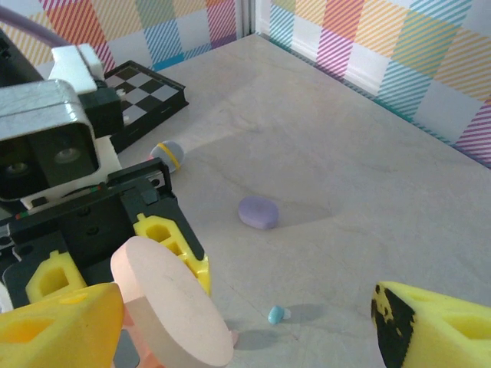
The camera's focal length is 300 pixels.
> From the camera's perspective, does the hand sit right or left of the teal earbud at (275,313)? Format: JSON
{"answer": "left"}
> What sideways direction in this view does the lavender case at (258,212) need to be moved for it to be in line with the gripper? Format: JSON
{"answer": "left"}
> Which way in the image, up or down, should the robot move the lavender case at (258,212) to put it at the teal earbud at (275,313)? Format: JSON
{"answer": "down"}
